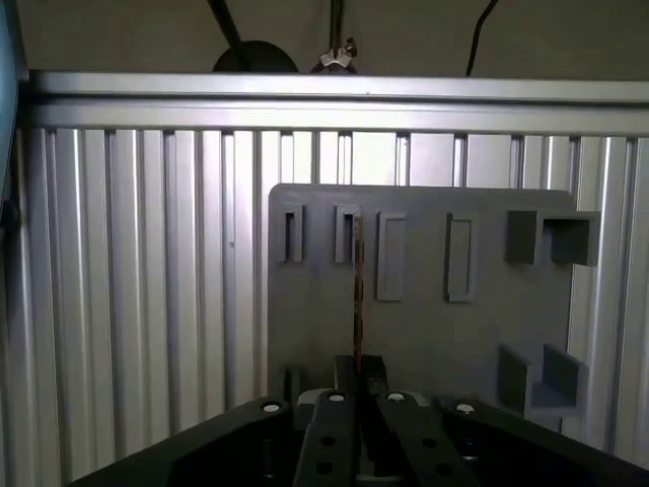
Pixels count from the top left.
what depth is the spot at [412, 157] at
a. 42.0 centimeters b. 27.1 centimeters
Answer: b
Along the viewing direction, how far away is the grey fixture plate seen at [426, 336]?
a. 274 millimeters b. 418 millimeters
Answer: a
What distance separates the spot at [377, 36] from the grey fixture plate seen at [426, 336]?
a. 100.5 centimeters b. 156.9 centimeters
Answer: a
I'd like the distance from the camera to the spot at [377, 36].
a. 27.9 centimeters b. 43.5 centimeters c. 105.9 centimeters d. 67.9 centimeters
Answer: c
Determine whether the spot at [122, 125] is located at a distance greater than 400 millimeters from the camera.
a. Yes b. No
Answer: b
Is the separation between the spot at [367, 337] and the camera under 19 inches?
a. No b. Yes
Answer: b
